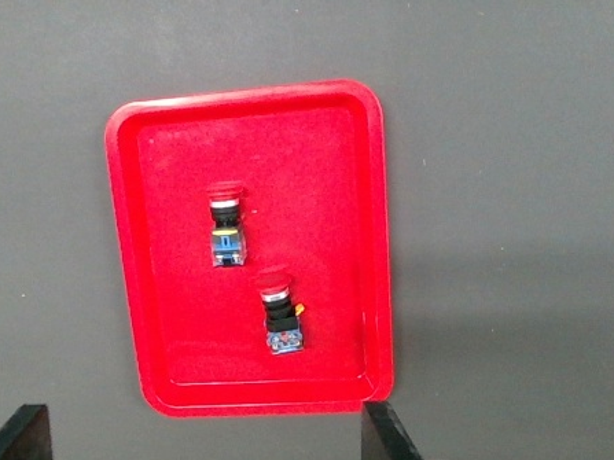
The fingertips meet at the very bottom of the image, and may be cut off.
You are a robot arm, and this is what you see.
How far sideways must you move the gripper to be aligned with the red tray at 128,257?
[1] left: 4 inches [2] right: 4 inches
[1] left: 4 inches
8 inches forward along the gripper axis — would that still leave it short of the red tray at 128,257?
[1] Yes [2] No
[1] Yes
